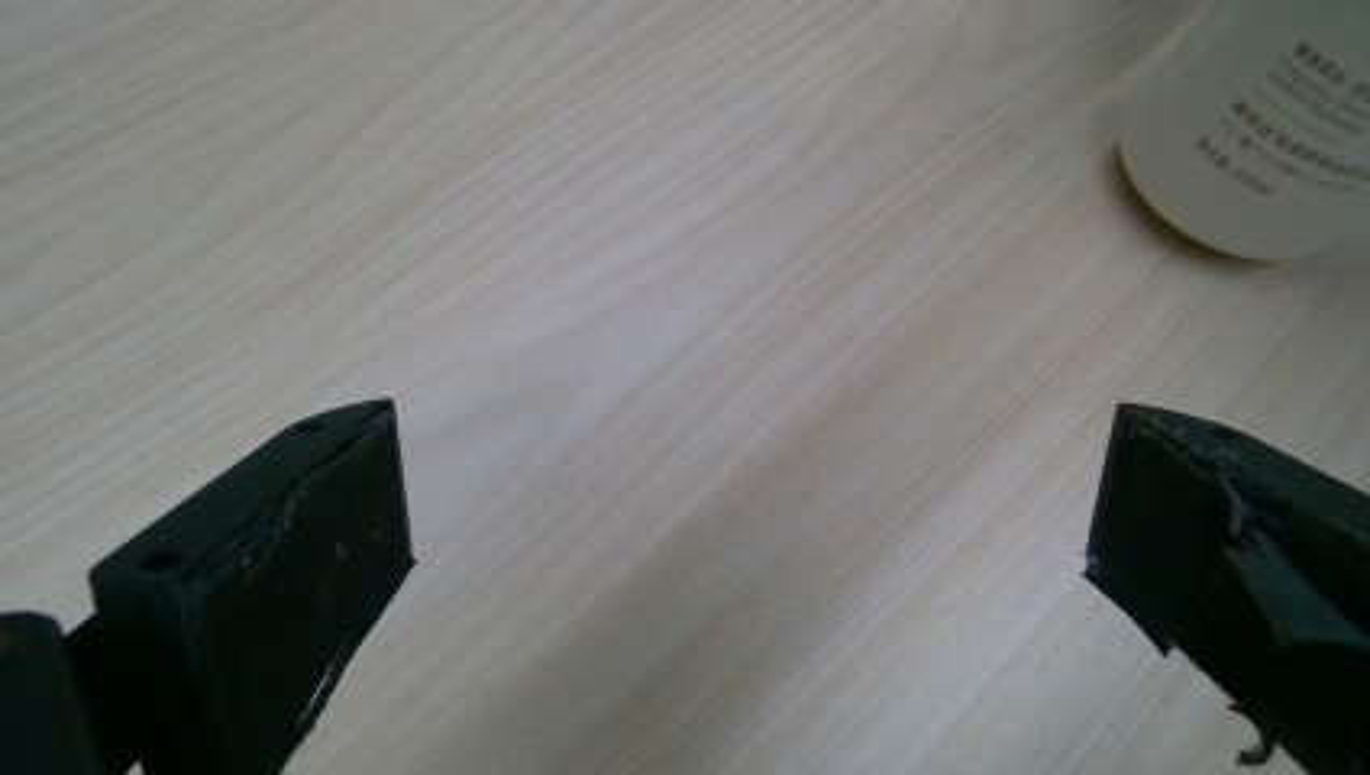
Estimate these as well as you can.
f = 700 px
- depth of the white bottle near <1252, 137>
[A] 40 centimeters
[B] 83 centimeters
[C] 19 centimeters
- C
